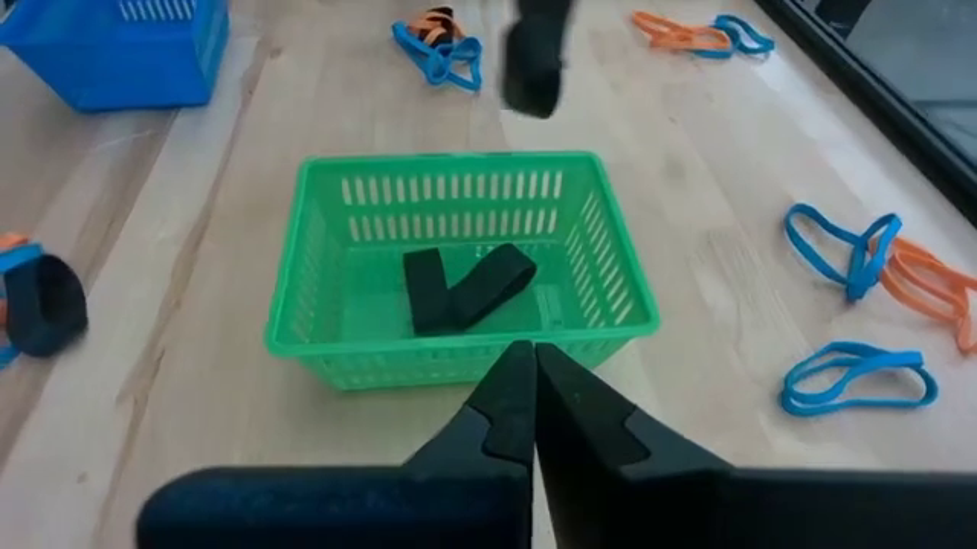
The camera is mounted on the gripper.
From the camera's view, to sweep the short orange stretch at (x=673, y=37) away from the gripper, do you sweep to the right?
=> yes
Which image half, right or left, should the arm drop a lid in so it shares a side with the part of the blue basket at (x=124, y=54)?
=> left
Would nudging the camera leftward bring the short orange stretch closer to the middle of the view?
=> no
